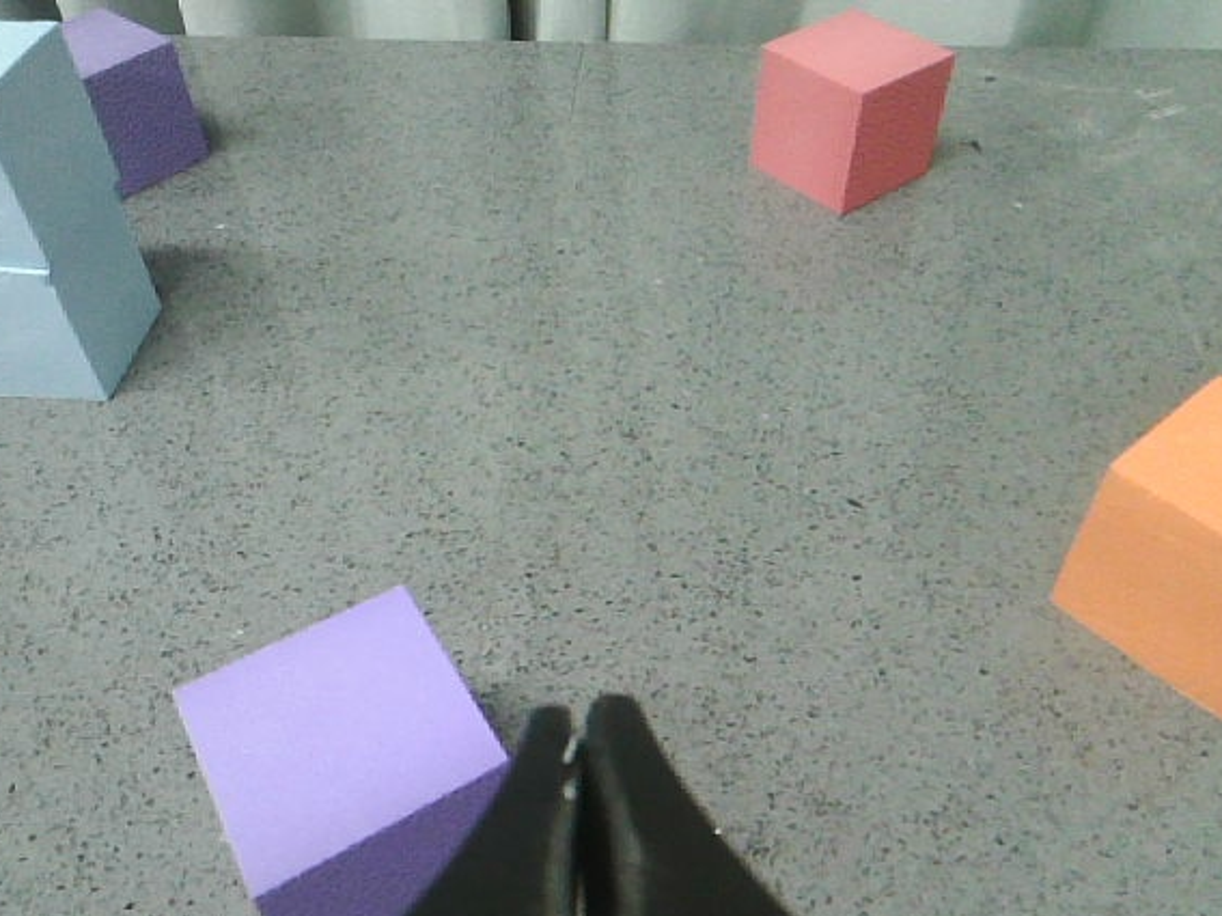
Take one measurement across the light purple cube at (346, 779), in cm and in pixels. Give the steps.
Actual span ≈ 6.0 cm
Endpoints: (233, 848), (475, 703)
Span in the image = √((475 − 233)² + (848 − 703)²) = 282 px
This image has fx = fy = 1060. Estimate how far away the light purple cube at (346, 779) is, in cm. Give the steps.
Distance = focal length × actual span ÷ span in the image = 1060 × 6.0 ÷ 282 = 22.6 cm
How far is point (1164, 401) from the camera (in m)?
0.404
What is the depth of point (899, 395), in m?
0.410
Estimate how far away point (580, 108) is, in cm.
56.9
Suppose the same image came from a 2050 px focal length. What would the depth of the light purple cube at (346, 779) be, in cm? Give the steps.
Distance = focal length × actual span ÷ span in the image = 2050 × 6.0 ÷ 282 = 43.6 cm
